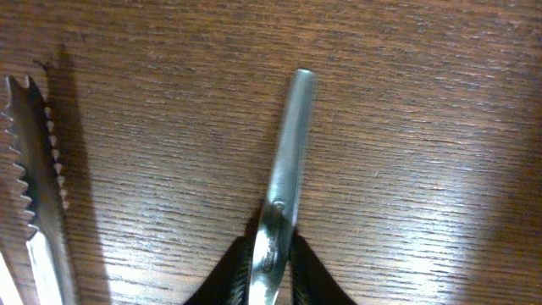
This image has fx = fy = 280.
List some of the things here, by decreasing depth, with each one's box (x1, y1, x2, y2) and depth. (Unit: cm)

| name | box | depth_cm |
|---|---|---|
| serrated metal blade | [4, 76, 79, 305] | 9.5 |
| silver metal rod | [248, 69, 316, 305] | 9.1 |

